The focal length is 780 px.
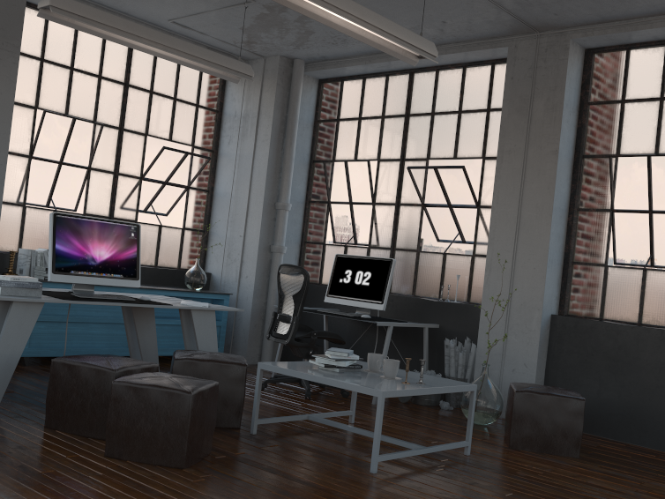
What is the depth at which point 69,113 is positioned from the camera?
7.36 metres

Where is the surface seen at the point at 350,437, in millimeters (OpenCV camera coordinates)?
(116, 1220, 5069)

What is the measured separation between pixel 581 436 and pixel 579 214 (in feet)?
6.93

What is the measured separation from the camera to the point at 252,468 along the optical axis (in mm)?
4019

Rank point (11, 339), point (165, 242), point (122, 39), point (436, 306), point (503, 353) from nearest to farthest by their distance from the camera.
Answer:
1. point (11, 339)
2. point (122, 39)
3. point (503, 353)
4. point (436, 306)
5. point (165, 242)

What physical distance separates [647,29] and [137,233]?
4183mm

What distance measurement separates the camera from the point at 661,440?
19.3 ft

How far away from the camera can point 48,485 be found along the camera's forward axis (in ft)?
11.0

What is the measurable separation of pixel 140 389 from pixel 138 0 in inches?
167

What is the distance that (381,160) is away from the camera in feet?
26.4

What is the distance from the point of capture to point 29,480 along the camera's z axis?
3.38m

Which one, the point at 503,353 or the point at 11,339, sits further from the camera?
the point at 503,353

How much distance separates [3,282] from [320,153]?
4.51 m

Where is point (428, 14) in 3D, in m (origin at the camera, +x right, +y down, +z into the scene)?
(0.79, -1.95, 6.51)

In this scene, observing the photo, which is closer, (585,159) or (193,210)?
(585,159)

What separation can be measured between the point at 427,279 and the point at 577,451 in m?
2.64

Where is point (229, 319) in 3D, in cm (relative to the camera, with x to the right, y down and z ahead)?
(-110, 75, 834)

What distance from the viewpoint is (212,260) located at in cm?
862

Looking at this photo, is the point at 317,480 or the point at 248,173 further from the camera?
the point at 248,173

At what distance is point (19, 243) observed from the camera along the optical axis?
7050 millimetres

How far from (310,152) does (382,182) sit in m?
1.06

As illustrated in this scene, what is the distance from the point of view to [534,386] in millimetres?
5480

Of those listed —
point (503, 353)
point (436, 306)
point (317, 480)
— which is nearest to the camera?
point (317, 480)
